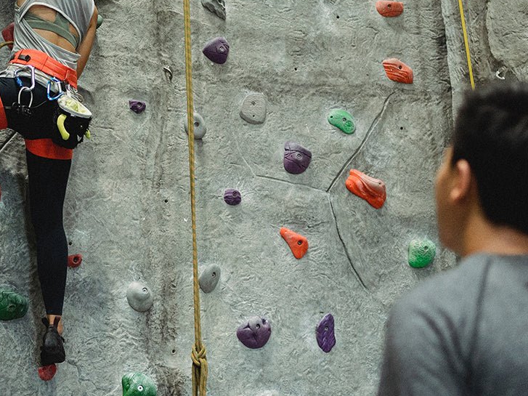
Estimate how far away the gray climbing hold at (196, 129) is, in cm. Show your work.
Opposite edges: (196, 112), (196, 140)
True size ≈ 10.1 cm
Size in the image = 140 − 112 = 28 px
Focal length ≈ 910 px
Depth = focal length × true size / size in the image = 910 × 10.1 / 28 = 328.2 cm
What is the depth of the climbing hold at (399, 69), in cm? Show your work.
Opposite edges: (382, 63), (413, 80)
True size ≈ 14.0 cm
Size in the image = √((413 − 382)² + (80 − 63)²) = 35 px
Depth = focal length × true size / size in the image = 910 × 14.0 / 35 = 364.0 cm
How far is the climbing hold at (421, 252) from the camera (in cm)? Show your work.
Opposite edges: (421, 238), (421, 268)
True size ≈ 11.1 cm
Size in the image = 268 − 238 = 30 px
Depth = focal length × true size / size in the image = 910 × 11.1 / 30 = 336.7 cm
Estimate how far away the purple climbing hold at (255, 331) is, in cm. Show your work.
Opposite edges: (235, 333), (271, 333)
True size ≈ 11.9 cm
Size in the image = 271 − 235 = 36 px
Depth = focal length × true size / size in the image = 910 × 11.9 / 36 = 300.8 cm
